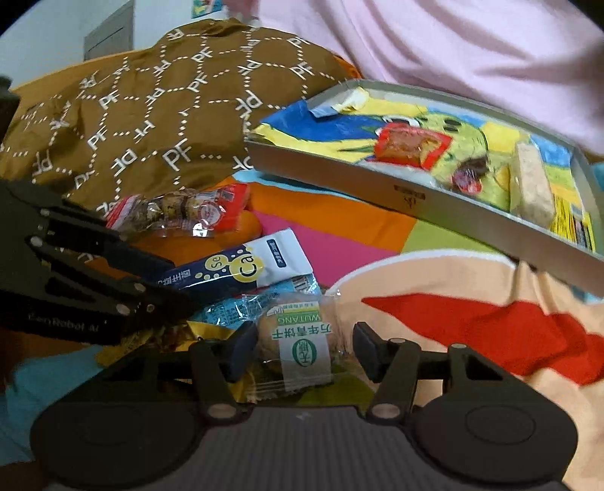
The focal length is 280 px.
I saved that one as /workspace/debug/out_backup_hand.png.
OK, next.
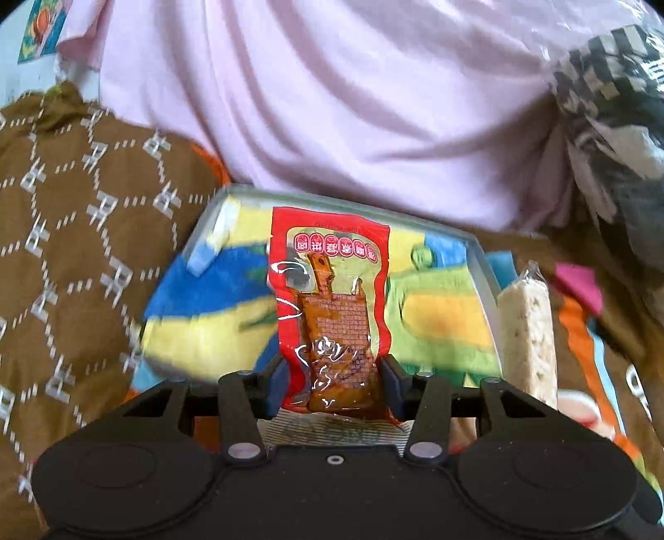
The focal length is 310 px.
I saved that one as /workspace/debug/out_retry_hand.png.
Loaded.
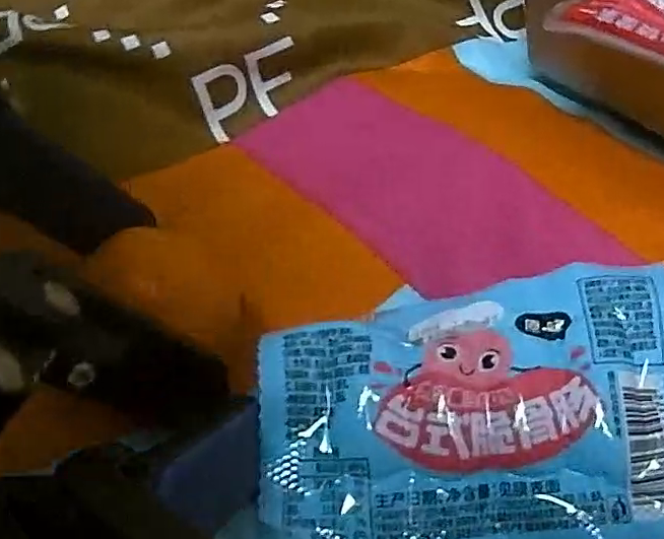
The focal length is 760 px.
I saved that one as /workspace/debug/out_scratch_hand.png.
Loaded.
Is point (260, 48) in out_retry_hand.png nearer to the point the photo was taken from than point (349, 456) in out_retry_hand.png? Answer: no
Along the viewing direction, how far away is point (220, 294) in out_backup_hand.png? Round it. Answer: about 7 inches
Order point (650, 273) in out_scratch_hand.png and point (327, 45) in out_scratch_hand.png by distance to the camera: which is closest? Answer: point (650, 273) in out_scratch_hand.png
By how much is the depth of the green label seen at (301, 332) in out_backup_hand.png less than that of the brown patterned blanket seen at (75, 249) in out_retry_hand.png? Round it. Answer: 2 inches
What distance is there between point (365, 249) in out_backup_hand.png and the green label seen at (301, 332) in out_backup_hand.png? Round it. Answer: about 3 inches
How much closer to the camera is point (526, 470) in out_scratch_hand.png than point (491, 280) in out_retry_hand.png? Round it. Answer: 9 inches
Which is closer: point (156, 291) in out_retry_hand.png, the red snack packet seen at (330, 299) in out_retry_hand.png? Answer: the red snack packet seen at (330, 299) in out_retry_hand.png
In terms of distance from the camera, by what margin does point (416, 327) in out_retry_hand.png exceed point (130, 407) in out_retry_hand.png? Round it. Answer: about 10 inches
